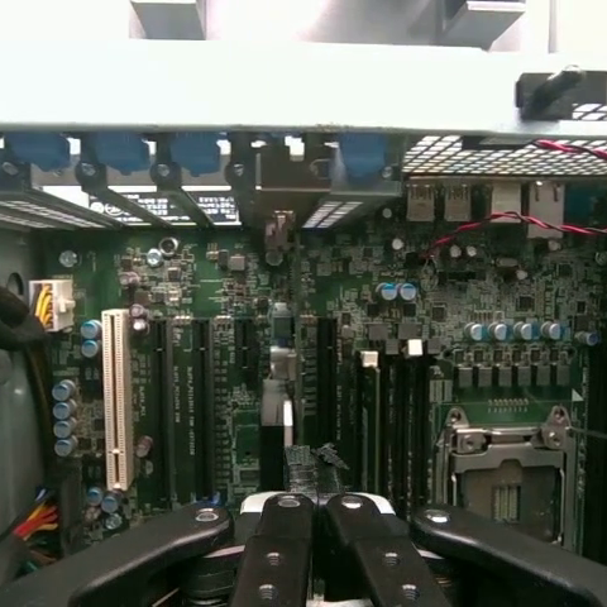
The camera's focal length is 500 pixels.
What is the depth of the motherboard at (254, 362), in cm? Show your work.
Real span ≈ 27.3 cm
Endpoints: (54, 359), (589, 367)
Span in the image = √((589 - 54)² + (367 - 359)²) = 535 px
Depth = focal length × real span / span in the image = 500 × 27.3 / 535 = 25.5 cm
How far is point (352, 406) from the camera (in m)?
0.251
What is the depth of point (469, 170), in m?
0.207
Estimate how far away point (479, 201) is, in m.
0.236
